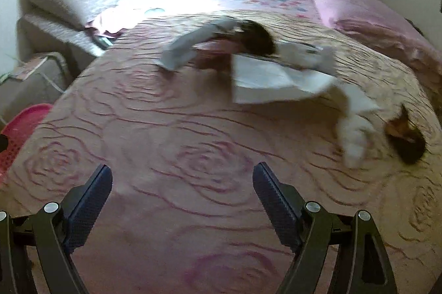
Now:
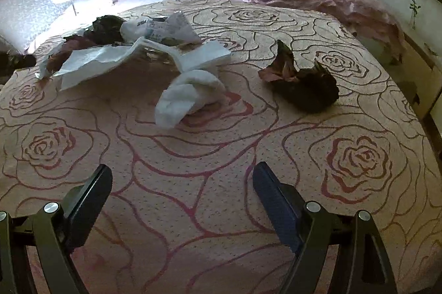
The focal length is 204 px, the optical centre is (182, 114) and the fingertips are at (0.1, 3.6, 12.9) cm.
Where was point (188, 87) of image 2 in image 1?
[361, 133]
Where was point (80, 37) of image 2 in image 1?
[234, 39]
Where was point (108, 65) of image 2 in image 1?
[305, 94]
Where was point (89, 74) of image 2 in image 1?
[283, 97]
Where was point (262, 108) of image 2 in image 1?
[386, 156]
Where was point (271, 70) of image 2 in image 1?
[392, 125]
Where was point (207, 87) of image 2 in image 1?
[368, 135]
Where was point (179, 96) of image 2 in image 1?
[357, 140]
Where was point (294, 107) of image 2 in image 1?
[400, 158]
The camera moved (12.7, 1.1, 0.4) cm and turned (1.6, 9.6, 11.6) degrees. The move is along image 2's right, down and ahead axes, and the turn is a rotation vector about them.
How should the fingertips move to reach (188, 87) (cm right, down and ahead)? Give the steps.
Match in image 1: (361, 133)
Lens distortion: too large to triangulate
Estimated depth ≈ 14.1 cm
Right of the camera = (x - centre x) × depth / focal length = (188 - 182) × 14.1 / 204 = 0.4 cm
Down from the camera = (y - centre y) × depth / focal length = (87 - 114) × 14.1 / 204 = -1.9 cm
Offset = (right, down, depth) - fingertips = (0.4, -1.9, 14.1) - (0.1, 3.6, 12.9) = (0.3, -5.5, 1.2) cm
Between the fingers? no
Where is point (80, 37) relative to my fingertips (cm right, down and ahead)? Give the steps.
Match in image 1: (234, 39)
Lens distortion: too large to triangulate
Estimated depth ≈ 21.1 cm
Right of the camera ≈ -12.4 cm
Down from the camera ≈ -9.3 cm
Offset = (right, down, depth) - fingertips = (-12.4, -9.3, 21.1) - (0.1, 3.6, 12.9) = (-12.5, -12.9, 8.2) cm
Between the fingers? no
